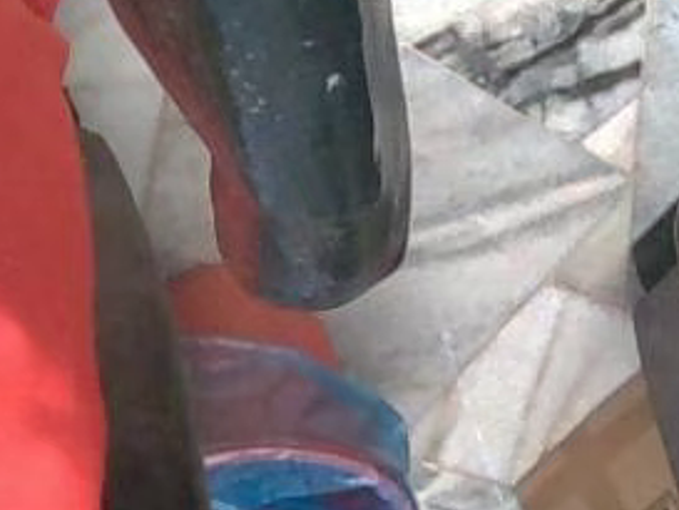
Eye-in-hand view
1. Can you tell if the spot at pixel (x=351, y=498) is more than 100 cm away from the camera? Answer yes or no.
no
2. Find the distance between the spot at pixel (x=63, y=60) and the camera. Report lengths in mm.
It's about 470 mm away.
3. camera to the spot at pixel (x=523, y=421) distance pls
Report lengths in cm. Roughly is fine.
It's roughly 113 cm from the lens.
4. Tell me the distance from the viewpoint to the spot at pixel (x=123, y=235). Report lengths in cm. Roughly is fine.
That's 64 cm.
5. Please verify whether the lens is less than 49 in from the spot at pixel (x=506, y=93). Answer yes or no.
yes
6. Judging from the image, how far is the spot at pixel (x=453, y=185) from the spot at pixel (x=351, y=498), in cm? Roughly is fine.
30 cm
